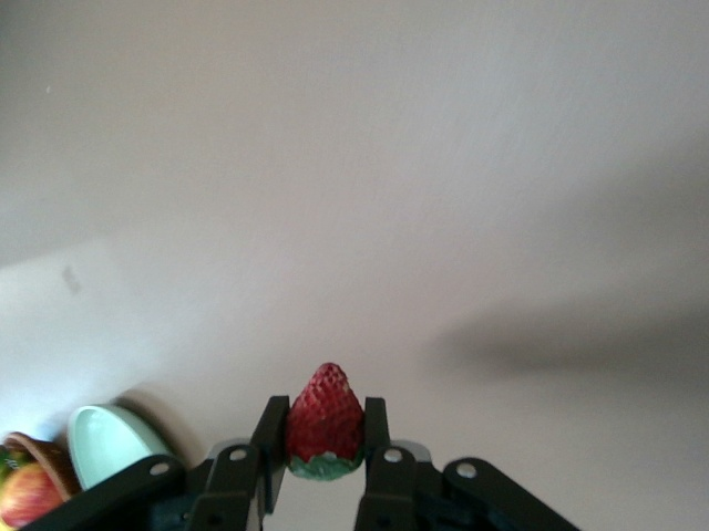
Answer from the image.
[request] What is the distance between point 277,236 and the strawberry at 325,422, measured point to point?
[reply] 159mm
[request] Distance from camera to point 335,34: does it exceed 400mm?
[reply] no
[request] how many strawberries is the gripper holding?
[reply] just one
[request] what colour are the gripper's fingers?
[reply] black
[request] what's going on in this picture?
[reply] a black gripper is holding a strawberry over a plain pale surface, with a bowl and a basket of fruit off to the lower left.
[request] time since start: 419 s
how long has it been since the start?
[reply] 419 seconds
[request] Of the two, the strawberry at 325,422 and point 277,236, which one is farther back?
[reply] point 277,236
